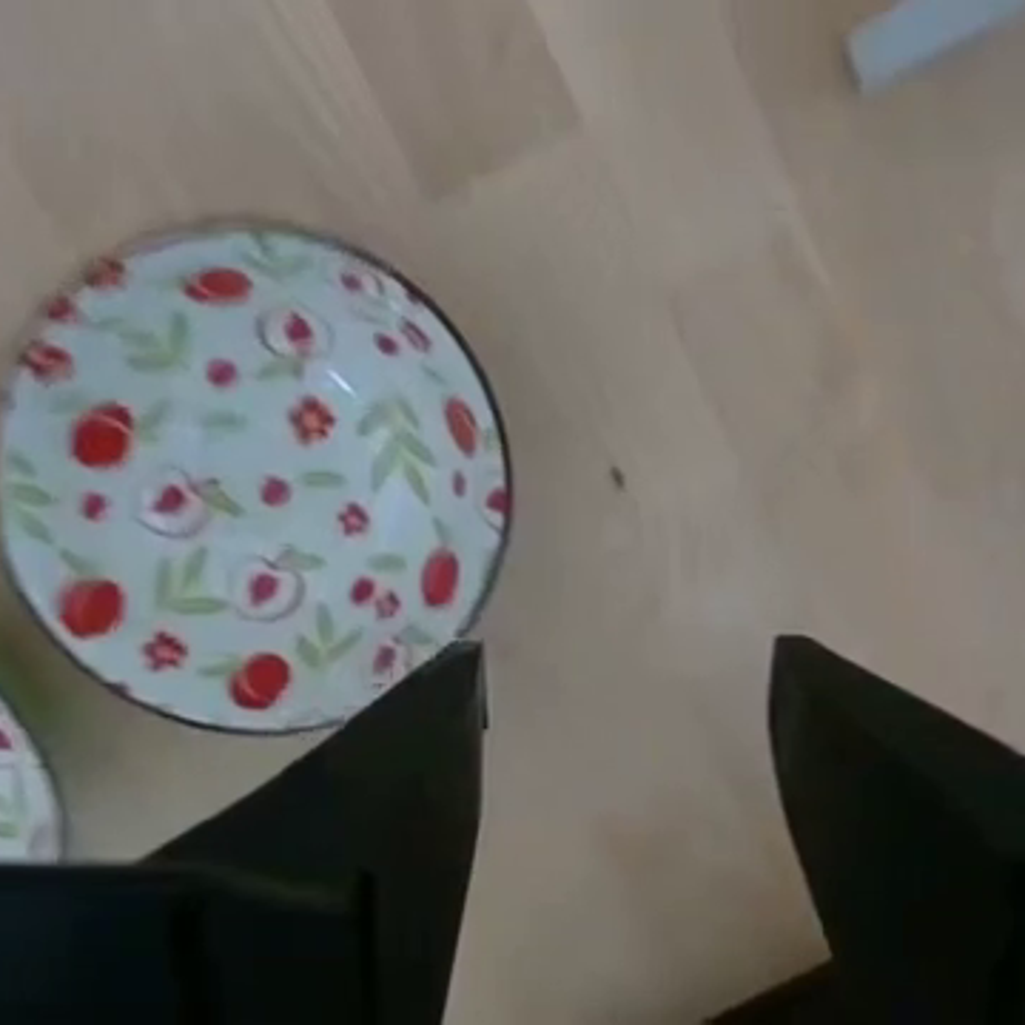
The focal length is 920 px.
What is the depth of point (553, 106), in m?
0.254
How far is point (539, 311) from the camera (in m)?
0.266
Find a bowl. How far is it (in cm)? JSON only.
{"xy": [251, 459], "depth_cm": 25.5}
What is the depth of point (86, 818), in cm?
28.1
